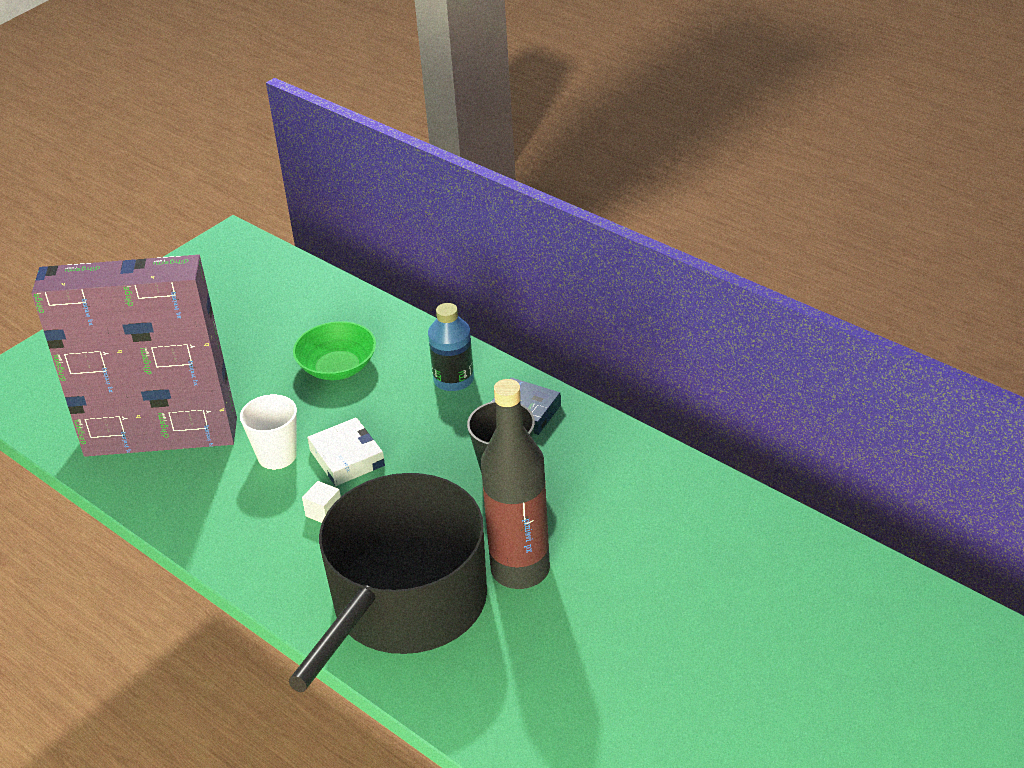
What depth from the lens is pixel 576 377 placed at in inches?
95.03

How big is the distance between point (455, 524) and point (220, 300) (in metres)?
0.686

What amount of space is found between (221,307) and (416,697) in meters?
0.853

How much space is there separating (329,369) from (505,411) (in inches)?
22.61

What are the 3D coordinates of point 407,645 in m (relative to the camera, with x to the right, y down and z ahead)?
(-0.126, 0.315, 1.842)

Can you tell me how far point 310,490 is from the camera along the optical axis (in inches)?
79.86

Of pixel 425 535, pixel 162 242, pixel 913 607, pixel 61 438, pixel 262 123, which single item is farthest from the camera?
pixel 262 123

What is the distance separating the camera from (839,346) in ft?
6.539

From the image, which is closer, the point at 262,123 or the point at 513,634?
the point at 513,634

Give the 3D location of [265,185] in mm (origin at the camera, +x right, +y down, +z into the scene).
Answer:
(-638, -514, 3957)

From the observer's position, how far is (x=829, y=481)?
214.4 centimetres

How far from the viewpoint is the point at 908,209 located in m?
3.716

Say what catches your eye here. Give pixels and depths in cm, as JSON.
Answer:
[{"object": "cup", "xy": [271, 429], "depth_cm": 214.0}, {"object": "bottle", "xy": [450, 349], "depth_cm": 217.3}]

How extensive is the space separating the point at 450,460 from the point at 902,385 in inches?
24.15

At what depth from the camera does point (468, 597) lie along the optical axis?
184.4 centimetres

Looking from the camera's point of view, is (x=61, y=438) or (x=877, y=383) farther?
(x=61, y=438)

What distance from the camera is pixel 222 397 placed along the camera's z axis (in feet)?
6.895

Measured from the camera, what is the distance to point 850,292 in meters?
3.477
